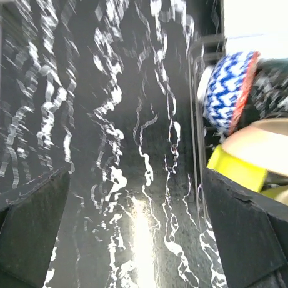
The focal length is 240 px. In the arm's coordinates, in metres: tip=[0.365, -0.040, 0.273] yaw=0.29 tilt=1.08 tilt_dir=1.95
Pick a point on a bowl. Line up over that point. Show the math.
Bowl: pixel (226, 91)
Spot straight below the gripper: (163, 184)
Gap right in the image ~ 0.083 m
Gap up in the image ~ 0.102 m
Image right, in the arm's axes = (cos(yaw), sin(yaw)) = (cos(0.29), sin(0.29)) = (0.958, 0.286)
Image up, in the arm's axes = (-sin(yaw), cos(yaw)) = (-0.286, 0.958)
Move = gap right * image right + gap up * image up = 0.083 * (0.958, 0.286) + 0.102 * (-0.286, 0.958) = (0.050, 0.121) m
Target = tip + move = (0.365, -0.040) + (0.050, 0.121) = (0.415, 0.081) m
Length of the move = sqrt(0.050**2 + 0.121**2) = 0.131 m
Lined up before moving (within 0.02 m)? 0.131 >= 0.02, so no
